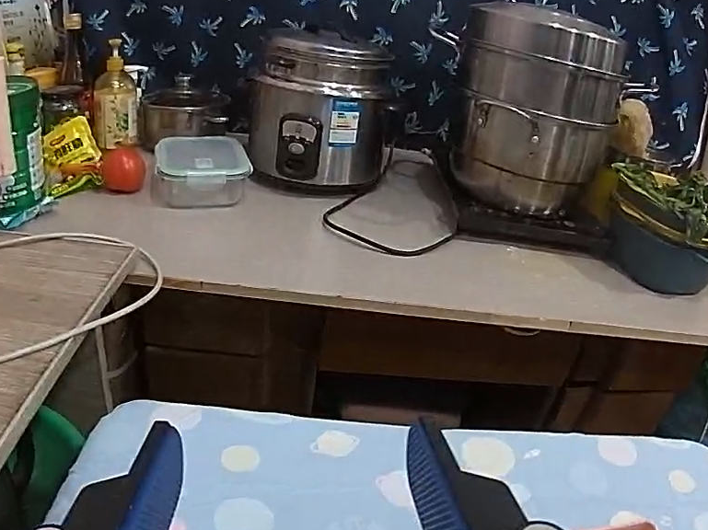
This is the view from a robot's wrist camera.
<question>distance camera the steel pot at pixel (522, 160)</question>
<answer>About 80.1 cm.</answer>
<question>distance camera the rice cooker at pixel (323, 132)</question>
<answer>About 88.3 cm.</answer>
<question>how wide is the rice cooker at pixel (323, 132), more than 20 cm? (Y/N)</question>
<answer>Y.</answer>
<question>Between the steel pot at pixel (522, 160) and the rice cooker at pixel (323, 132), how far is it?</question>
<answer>About 31.7 cm.</answer>
